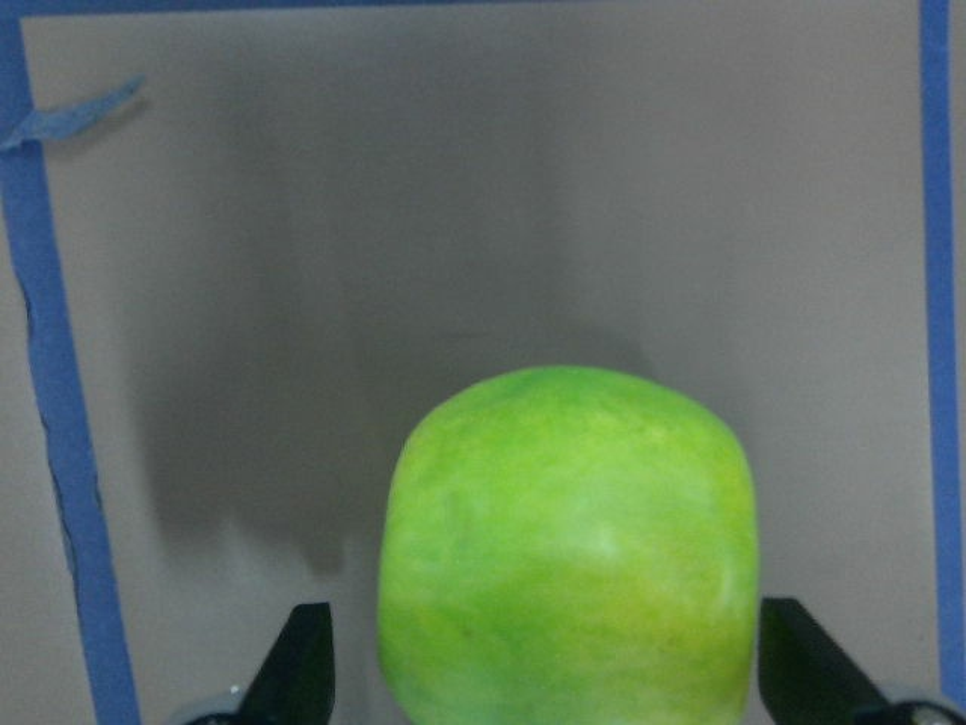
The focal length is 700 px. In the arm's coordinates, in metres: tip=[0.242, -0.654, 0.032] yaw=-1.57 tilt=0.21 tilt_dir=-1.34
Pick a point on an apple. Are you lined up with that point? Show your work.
Apple: pixel (568, 559)
Going straight down, the gripper lands at: (541, 616)
Gap right in the picture ≈ -0.001 m
Gap up in the picture ≈ 0.022 m
Picture right, in the arm's axes = (cos(yaw), sin(yaw)) = (cos(-1.57), sin(-1.57)) = (0.001, -1.000)
Picture up, in the arm's axes = (-sin(yaw), cos(yaw)) = (1.000, 0.001)
Move = gap right · picture right + gap up · picture up = -0.001 · (0.001, -1.000) + 0.022 · (1.000, 0.001) = (0.022, 0.001) m
New position = tip + move = (0.242, -0.654) + (0.022, 0.001) = (0.264, -0.653) m
Distance to move = √(0.022² + 0.001²) = 0.022 m
Lined up (within 0.02 m)? 0.022 ≥ 0.02, so no
